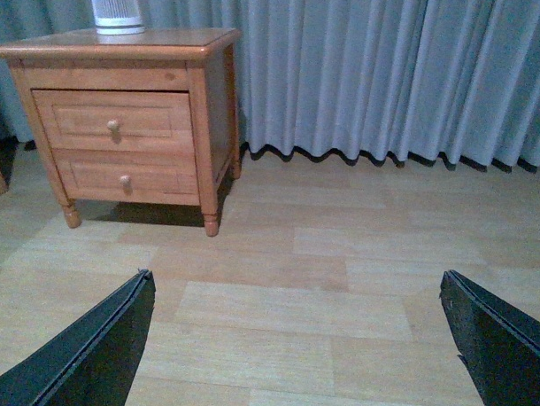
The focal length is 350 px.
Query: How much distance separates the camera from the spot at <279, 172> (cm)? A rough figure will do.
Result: I'd estimate 133 cm.
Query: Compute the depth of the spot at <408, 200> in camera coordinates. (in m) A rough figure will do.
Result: It's roughly 1.18 m from the lens.
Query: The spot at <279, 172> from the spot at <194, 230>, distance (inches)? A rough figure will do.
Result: 17 in
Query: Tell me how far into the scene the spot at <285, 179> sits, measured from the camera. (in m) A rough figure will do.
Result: The spot at <285, 179> sits about 1.29 m away.
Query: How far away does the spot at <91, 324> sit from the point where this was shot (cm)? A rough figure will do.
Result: 8 cm from the camera.
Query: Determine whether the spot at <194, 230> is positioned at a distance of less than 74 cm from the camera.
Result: no
